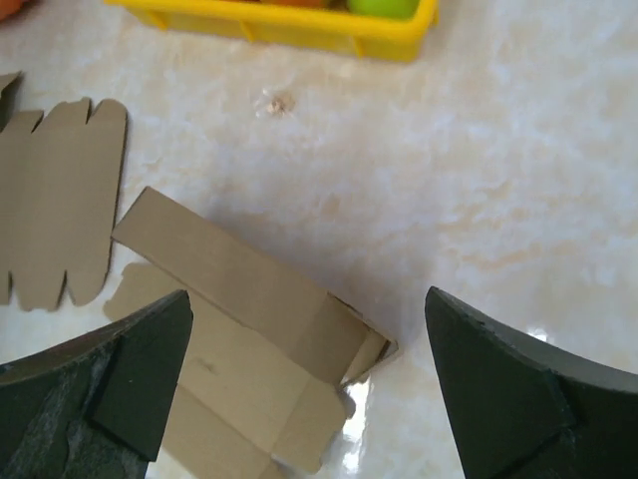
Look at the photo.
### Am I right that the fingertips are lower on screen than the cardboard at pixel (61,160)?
yes

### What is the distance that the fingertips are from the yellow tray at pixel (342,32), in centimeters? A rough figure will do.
about 28 centimeters

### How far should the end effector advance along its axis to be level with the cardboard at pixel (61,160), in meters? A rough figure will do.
about 0.29 meters

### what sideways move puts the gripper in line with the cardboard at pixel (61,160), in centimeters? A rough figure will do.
left by 30 centimeters

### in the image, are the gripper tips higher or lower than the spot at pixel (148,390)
higher

